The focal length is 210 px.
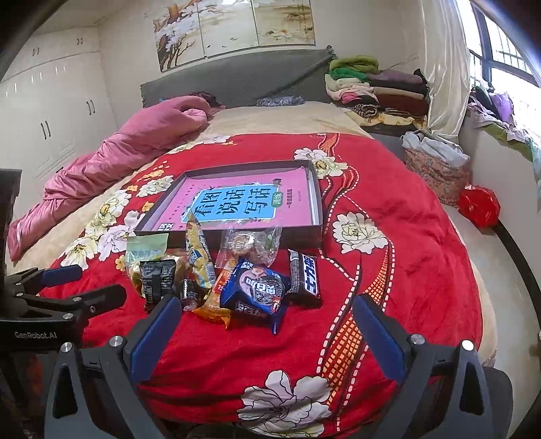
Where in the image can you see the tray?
(314, 202)

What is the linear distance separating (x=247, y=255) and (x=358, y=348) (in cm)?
15.8

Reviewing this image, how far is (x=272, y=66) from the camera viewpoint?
1553 millimetres

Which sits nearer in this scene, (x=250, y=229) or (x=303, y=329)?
(x=303, y=329)

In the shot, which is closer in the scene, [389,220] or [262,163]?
[389,220]

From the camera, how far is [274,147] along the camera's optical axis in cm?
59.0

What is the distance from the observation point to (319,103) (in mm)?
1523

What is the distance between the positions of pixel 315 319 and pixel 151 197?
0.430 meters

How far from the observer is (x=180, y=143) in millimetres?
910

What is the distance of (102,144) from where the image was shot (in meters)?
0.630

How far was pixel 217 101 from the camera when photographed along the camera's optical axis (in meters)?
1.775

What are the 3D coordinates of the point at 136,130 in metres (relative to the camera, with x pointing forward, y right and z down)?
(0.672, -0.563, -0.453)

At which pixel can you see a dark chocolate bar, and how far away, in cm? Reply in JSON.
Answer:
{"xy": [304, 273], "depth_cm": 22.1}

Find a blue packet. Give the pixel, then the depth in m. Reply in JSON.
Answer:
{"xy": [257, 290], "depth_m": 0.202}

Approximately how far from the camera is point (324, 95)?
5.412 feet

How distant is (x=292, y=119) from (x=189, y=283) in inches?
41.05

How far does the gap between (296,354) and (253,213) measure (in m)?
0.229

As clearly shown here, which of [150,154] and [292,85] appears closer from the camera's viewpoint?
[150,154]

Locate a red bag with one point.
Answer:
(479, 202)

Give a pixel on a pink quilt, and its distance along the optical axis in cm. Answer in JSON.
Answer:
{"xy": [135, 145], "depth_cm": 69.1}

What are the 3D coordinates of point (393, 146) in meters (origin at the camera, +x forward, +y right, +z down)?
(1.290, 0.976, -0.697)

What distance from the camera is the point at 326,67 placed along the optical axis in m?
1.477
